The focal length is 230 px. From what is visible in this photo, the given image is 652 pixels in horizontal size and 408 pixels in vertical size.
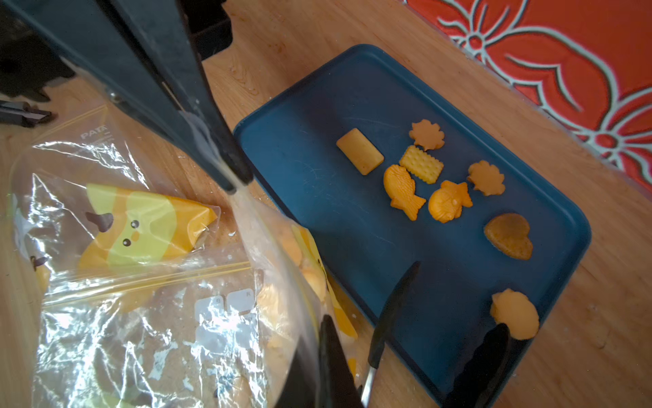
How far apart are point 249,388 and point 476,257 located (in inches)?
10.48

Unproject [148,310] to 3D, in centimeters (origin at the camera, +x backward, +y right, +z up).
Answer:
(-22.8, -17.1, -10.4)

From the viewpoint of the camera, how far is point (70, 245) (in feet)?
0.702

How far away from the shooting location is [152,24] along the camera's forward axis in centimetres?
7.4

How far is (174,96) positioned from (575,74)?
1.597 ft

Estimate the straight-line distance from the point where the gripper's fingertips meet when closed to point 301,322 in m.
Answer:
0.022

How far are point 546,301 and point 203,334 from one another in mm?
353

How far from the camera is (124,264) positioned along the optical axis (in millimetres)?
224

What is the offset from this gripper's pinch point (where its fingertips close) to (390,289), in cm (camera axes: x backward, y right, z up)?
(-14.7, 7.5, -3.8)

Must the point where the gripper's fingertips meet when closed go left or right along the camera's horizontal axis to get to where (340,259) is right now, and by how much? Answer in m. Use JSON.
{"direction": "right", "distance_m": 0.022}

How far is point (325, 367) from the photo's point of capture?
0.069 meters

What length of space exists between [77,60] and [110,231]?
211mm

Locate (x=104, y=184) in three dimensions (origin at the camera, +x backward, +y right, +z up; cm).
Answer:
(-22.6, -21.2, 1.3)

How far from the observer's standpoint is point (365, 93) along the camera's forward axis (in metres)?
0.335

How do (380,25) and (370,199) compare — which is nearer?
(370,199)

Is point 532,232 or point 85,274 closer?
point 85,274

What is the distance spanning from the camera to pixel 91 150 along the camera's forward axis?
9.25 inches

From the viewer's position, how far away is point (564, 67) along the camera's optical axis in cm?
32.1

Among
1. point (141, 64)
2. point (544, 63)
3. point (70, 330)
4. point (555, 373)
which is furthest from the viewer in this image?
point (544, 63)

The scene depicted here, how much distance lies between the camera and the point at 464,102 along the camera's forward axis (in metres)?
0.343

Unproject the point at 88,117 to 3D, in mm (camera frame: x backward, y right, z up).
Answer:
(-245, -247, 81)

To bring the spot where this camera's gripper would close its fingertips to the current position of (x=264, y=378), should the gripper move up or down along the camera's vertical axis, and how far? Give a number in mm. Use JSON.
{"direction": "down", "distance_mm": 105}

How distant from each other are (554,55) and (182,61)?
47.6cm

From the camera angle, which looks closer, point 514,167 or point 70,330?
point 70,330

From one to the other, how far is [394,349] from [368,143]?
21.6cm

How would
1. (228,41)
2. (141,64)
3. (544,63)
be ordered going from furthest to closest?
(544,63) > (228,41) > (141,64)

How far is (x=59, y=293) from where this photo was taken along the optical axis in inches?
7.88
